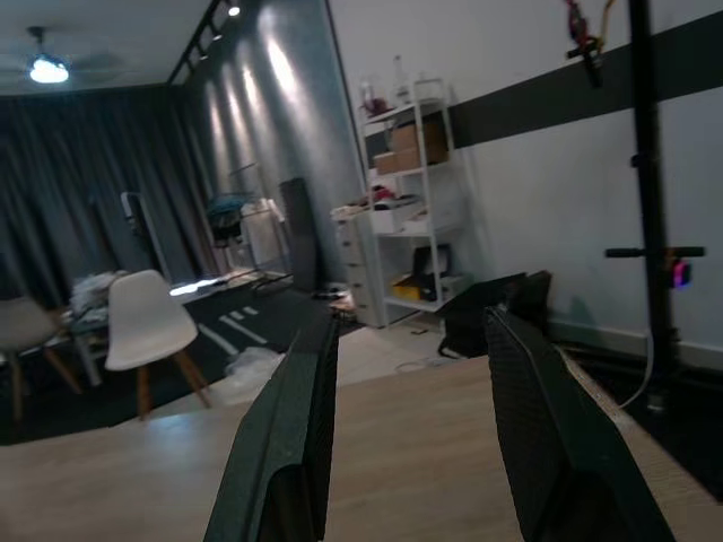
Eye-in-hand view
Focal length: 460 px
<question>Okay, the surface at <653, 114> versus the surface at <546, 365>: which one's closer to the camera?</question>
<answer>The surface at <546, 365></answer>
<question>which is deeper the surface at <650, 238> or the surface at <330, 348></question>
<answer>The surface at <650, 238></answer>
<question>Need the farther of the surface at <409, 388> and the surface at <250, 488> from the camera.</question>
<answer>The surface at <409, 388></answer>
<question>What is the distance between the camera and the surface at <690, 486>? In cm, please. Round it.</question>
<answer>About 36 centimeters</answer>
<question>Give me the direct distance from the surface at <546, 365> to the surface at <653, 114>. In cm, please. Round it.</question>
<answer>About 134 centimeters</answer>
